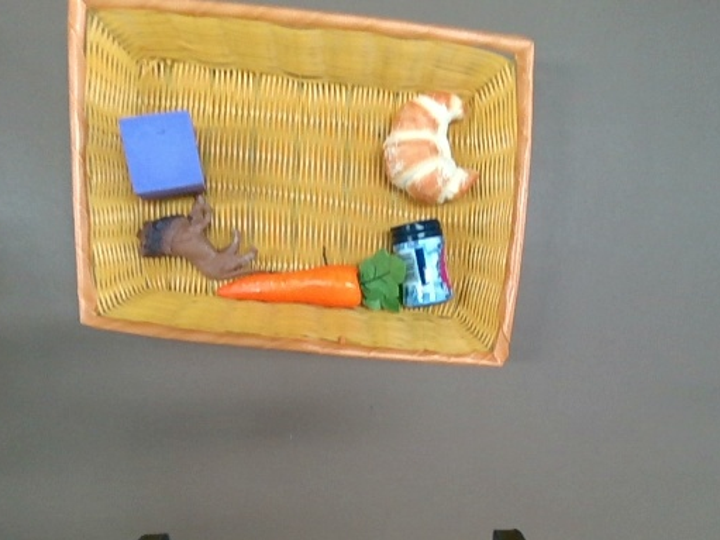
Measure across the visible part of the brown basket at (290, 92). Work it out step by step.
Real span ≈ 39.5 cm
Opposite edges: (72, 159), (526, 201)
Apparent span = sqrt((526 - 72)^2 + (201 - 159)^2) = 456 px
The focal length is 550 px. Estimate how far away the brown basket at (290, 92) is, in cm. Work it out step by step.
Depth = focal length * real span / apparent span = 550 * 39.5 / 456 = 47.6 cm
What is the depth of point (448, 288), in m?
0.516
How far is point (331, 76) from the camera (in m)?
0.514
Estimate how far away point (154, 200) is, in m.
0.524
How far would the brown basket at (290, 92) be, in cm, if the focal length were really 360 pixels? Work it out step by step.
Depth = focal length * real span / apparent span = 360 * 39.5 / 456 = 31.2 cm
